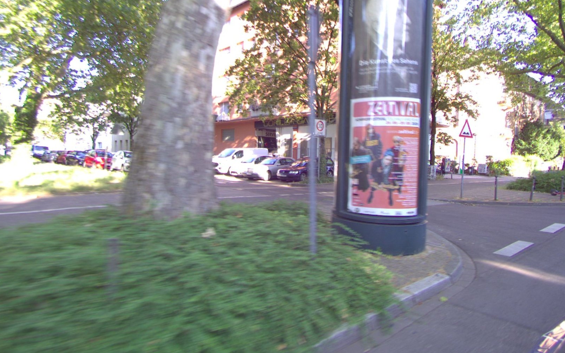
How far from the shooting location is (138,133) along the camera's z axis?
4.22 m

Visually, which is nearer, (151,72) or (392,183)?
(151,72)

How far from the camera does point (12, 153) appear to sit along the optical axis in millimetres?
23191

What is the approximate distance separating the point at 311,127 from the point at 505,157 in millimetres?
43675

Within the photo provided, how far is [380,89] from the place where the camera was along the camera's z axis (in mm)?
5163

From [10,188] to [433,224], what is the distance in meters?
11.7

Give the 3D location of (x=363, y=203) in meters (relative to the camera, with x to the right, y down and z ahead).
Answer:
(1.23, 0.40, 5.36)

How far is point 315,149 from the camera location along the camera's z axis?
3.62 m

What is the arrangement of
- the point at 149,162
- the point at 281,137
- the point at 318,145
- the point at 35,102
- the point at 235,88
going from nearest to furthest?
the point at 318,145 < the point at 149,162 < the point at 235,88 < the point at 35,102 < the point at 281,137

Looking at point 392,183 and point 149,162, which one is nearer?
point 149,162

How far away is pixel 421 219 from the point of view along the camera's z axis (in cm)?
892

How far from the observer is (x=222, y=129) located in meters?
37.4

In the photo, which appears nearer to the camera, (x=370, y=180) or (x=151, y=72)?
(x=151, y=72)

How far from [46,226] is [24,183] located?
8622mm

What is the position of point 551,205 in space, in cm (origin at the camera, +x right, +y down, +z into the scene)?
(937, 95, 1244)

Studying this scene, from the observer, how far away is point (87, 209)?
5.32 m

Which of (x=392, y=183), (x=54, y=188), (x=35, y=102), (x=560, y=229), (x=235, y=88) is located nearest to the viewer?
(x=392, y=183)

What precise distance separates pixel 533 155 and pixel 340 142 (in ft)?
159

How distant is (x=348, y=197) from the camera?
18.1ft

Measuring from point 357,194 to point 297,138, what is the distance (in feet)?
79.6

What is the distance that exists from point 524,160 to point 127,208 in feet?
155

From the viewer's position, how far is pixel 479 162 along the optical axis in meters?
38.7

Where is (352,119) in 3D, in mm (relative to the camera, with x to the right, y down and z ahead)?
(1079, -845, 5400)
